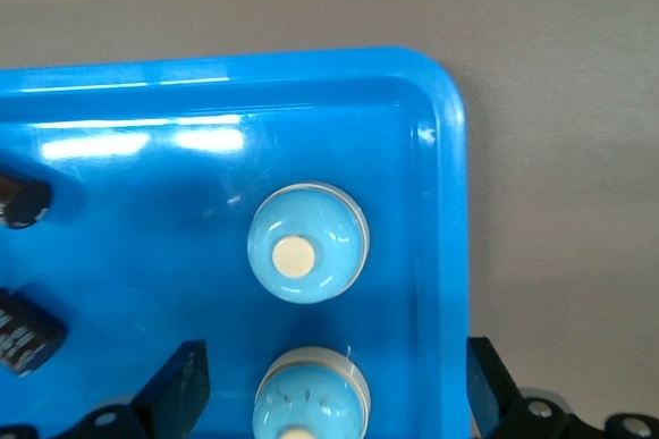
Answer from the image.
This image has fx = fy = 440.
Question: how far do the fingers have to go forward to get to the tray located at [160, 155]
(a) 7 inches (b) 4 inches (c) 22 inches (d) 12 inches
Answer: (b)

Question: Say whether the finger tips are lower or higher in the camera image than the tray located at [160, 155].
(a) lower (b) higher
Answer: (a)

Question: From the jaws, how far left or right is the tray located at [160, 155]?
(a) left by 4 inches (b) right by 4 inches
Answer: (a)

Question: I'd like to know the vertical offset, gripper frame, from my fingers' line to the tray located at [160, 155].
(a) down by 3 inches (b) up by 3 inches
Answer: (b)

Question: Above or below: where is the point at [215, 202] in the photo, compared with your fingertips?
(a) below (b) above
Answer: (b)

